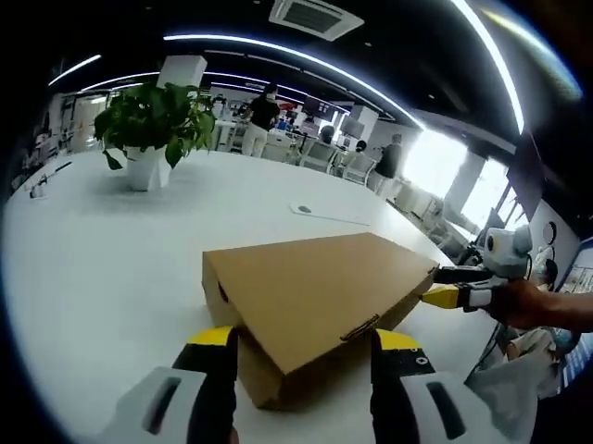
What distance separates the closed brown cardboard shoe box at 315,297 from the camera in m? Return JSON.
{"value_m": 0.13}

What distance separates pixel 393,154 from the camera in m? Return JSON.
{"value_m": 2.89}

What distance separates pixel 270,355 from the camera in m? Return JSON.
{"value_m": 0.08}

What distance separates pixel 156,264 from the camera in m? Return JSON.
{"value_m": 0.24}

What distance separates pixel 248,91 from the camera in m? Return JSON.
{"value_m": 4.74}

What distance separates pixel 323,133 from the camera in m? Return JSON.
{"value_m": 2.39}

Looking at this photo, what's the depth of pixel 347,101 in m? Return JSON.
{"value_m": 5.00}

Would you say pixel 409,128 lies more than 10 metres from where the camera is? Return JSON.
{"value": false}

